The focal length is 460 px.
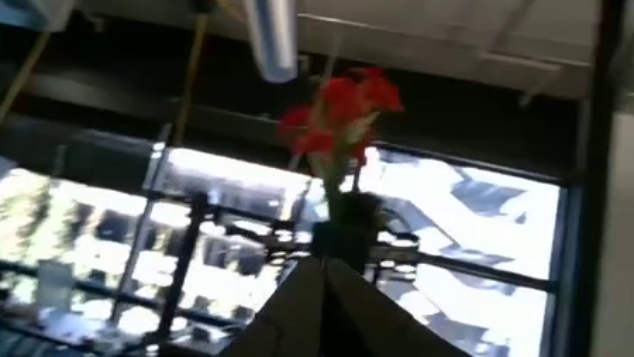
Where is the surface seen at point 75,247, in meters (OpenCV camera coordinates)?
(-1.959, 0.558, 3.522)

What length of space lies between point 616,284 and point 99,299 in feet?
12.298

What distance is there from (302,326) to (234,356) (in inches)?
0.51

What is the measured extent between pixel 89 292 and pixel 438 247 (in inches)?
108.95

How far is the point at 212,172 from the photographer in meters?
3.559

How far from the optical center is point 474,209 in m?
3.568

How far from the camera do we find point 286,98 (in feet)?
11.646

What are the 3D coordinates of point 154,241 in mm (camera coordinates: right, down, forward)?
(-1303, 506, 3539)

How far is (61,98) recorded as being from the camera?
3.629 metres

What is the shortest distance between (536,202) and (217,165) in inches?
95.71

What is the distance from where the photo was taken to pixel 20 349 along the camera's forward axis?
2.832m

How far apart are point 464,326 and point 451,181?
1.101 metres

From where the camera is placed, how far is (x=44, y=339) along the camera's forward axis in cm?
198.2

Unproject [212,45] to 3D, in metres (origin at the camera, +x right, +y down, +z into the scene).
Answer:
(-0.849, -1.063, 3.663)

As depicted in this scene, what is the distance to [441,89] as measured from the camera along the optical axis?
142.50 inches

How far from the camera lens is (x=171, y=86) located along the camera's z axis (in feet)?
11.793

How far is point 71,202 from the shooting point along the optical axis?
11.748 ft
